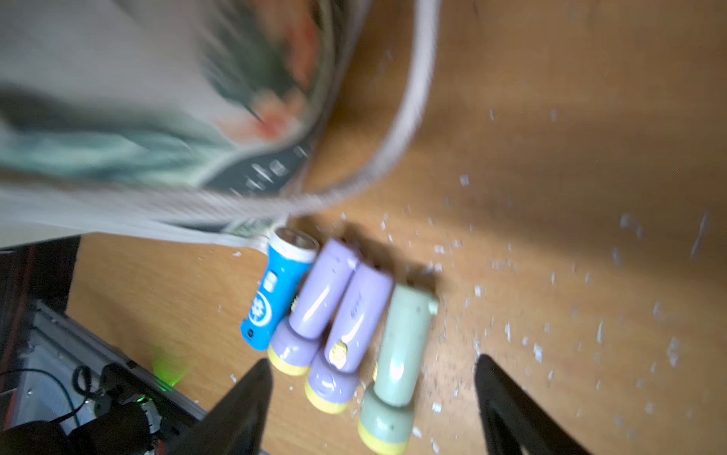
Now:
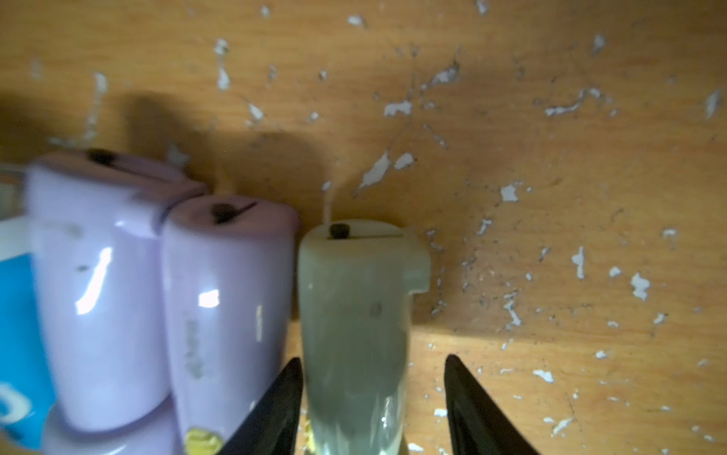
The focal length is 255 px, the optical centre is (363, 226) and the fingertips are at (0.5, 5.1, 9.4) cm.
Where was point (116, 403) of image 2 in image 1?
[311, 325]
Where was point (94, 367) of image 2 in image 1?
[315, 307]
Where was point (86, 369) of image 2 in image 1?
[312, 307]
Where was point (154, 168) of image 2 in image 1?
[353, 247]
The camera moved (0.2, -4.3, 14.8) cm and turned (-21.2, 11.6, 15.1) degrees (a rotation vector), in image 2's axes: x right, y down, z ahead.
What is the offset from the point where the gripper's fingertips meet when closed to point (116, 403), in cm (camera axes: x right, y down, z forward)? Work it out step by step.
In image 1: (311, 325)
Lens distortion: small
With the camera's turn undone = (311, 325) rotated by (21.2, -11.6, -15.1) degrees = (276, 246)
Disparity in x = 276 - 116 = 160 px
Pixels from centre = 276 - 363 = -87 px
Depth = (focal length × move right - pixels from centre × move ahead) / disparity = (255 × 0.2 - (-87) × 14.8) / 160 = (51 - (-1287.6)) / 160 = 1338.6 / 160 = 8.4 cm
Right of the camera ≈ -8.2 cm
Down from the camera ≈ 5.4 cm
From the fingertips = (right, down, depth) - fingertips = (-8.2, 5.4, 8.4) - (0.5, 5.1, 9.4) = (-8.7, 0.3, -1.0) cm
Between the fingers? no
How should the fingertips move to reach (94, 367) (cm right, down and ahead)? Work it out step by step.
In image 1: (315, 307)
Lens distortion: small
With the camera's turn undone = (315, 307) rotated by (21.2, -11.6, -15.1) degrees = (274, 229)
Disparity in x = 274 - 94 = 180 px
Pixels from centre = 274 - 363 = -89 px
Depth = (focal length × move right - pixels from centre × move ahead) / disparity = (255 × 0.2 - (-89) × 14.8) / 180 = (51 - (-1317.2)) / 180 = 1368.2 / 180 = 7.6 cm
Right of the camera ≈ -8.1 cm
Down from the camera ≈ 3.9 cm
From the fingertips = (right, down, depth) - fingertips = (-8.1, 3.9, 7.6) - (0.5, 5.1, 9.4) = (-8.6, -1.2, -1.8) cm
Between the fingers? no
